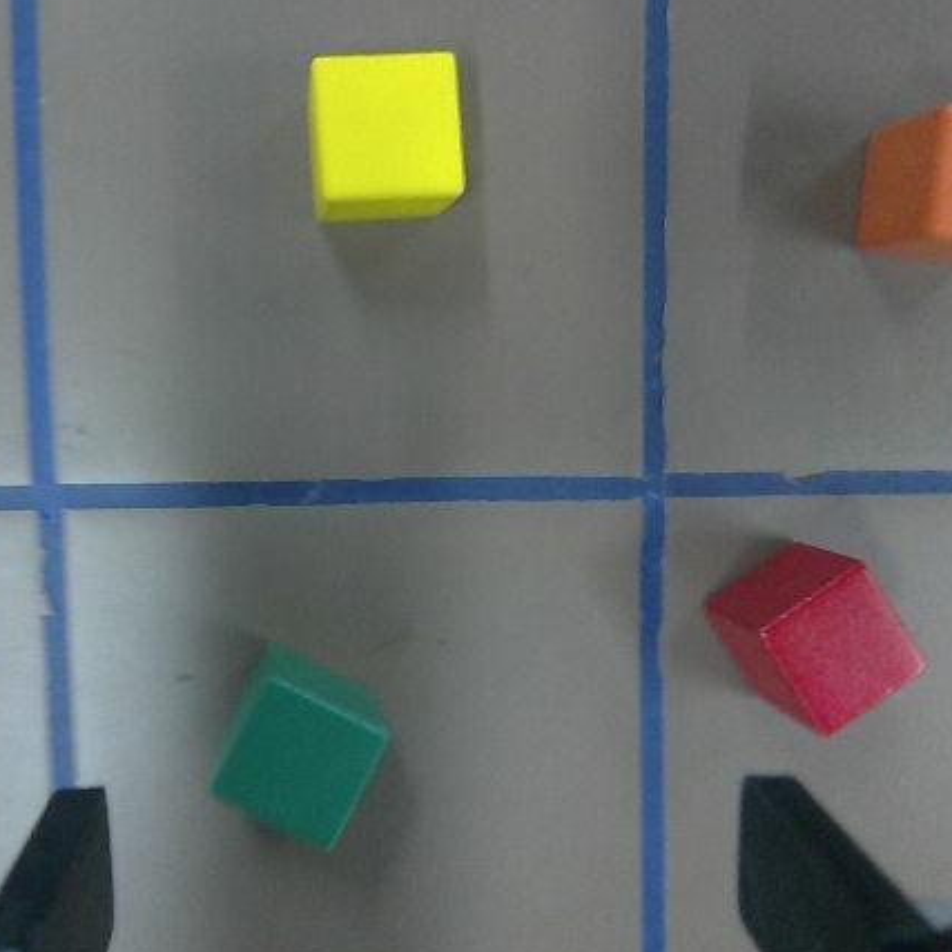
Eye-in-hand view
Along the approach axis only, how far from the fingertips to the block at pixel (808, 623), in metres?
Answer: Close to 0.217 meters.
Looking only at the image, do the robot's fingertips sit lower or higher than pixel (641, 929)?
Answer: In the image, the robot's fingertips appear higher than pixel (641, 929).
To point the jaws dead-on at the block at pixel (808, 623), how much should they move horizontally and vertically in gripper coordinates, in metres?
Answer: Move the gripper 0.159 meters to the right and 0.037 meters down.
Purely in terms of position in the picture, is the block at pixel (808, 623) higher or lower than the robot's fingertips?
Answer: The block at pixel (808, 623) is higher in the picture.
